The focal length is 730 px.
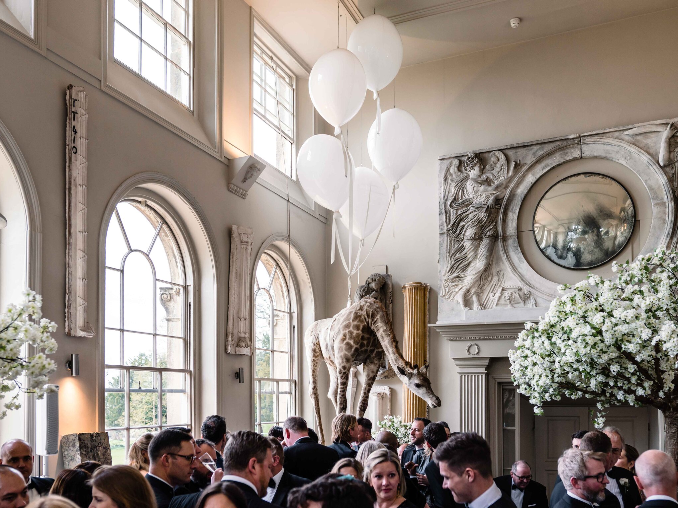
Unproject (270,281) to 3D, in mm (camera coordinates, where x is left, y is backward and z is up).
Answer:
(1041, -11136, -425)

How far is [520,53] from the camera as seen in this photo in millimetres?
11435

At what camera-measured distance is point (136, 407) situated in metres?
8.05

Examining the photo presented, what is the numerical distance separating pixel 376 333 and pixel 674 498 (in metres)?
5.34

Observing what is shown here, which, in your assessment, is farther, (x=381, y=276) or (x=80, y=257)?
(x=381, y=276)

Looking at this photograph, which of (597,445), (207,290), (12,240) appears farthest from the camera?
(207,290)

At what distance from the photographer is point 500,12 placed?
10693 mm

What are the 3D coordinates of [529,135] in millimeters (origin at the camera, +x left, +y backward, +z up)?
(-2922, -11151, 1818)

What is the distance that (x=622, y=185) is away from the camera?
10358mm

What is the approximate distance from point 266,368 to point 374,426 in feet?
6.14

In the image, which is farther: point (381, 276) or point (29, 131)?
point (381, 276)

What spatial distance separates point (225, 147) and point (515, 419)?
5.78 meters

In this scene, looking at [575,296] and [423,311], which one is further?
[423,311]

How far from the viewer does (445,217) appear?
1139cm

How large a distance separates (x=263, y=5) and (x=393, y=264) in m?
4.44

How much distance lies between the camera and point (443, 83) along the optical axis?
11945 mm

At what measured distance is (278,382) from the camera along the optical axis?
36.7 ft

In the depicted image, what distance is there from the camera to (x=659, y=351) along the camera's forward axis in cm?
482

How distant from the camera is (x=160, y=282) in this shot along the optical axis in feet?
28.5

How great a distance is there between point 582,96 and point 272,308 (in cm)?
568

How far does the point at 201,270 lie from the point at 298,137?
399cm

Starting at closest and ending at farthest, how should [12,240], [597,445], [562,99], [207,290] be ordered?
[597,445], [12,240], [207,290], [562,99]

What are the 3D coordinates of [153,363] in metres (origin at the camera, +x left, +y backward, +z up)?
(2.12, -8.41, -1.25)
